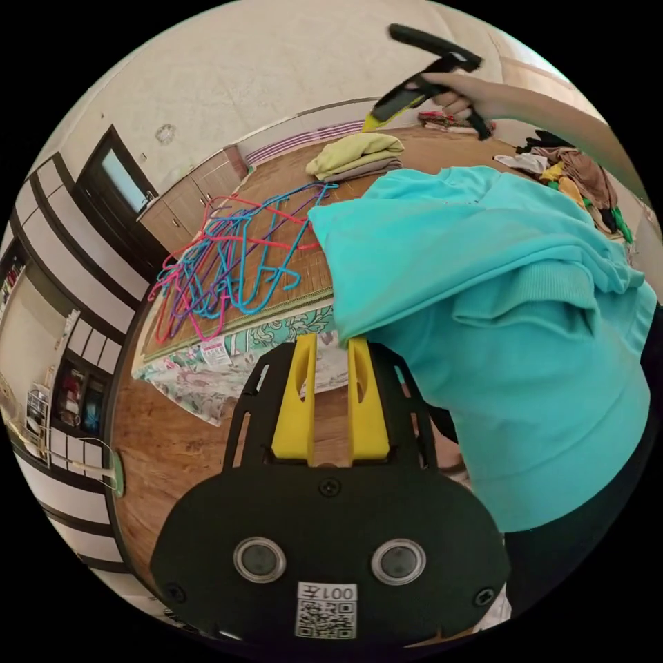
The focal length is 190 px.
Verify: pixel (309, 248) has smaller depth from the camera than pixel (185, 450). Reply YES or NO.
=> YES
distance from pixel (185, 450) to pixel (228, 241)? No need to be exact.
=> 1133 mm
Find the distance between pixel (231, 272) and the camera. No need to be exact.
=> 314 mm
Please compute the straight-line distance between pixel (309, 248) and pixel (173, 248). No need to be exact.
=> 2171 mm
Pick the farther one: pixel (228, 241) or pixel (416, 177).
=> Pixel (228, 241)
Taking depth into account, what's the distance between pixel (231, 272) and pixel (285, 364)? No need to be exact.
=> 304 mm
